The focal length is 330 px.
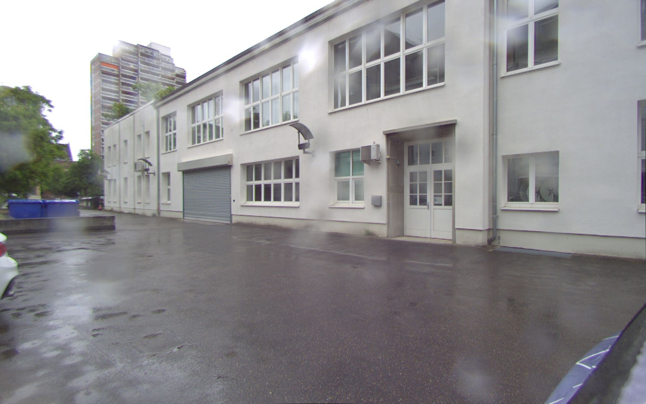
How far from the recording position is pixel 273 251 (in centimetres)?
896

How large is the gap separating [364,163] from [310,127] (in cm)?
330

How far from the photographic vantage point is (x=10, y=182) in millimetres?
19152

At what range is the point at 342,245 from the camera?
32.5 ft

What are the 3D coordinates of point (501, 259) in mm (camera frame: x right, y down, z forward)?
(4185, 1337, 7633)

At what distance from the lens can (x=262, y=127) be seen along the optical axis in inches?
643

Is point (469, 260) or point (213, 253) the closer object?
point (213, 253)

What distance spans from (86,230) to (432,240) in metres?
13.1

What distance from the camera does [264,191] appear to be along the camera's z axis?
65.9 feet

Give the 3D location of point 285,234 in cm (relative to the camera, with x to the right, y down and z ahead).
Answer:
(-126, 132, 1255)

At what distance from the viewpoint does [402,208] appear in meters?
11.8

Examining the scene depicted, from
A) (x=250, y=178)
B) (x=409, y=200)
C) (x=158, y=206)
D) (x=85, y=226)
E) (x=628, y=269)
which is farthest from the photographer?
(x=158, y=206)

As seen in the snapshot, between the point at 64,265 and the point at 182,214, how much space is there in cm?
1635

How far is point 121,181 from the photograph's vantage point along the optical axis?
32.6m

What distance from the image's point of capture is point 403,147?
1181 cm

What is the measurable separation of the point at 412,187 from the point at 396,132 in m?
2.41

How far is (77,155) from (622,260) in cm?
9707

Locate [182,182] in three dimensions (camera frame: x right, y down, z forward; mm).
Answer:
(-9358, -1013, 23032)

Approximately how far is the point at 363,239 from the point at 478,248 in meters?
3.52

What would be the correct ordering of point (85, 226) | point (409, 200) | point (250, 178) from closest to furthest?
1. point (409, 200)
2. point (85, 226)
3. point (250, 178)

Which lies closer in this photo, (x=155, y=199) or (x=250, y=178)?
(x=250, y=178)

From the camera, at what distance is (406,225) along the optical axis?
38.9 feet

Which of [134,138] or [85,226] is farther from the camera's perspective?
[134,138]
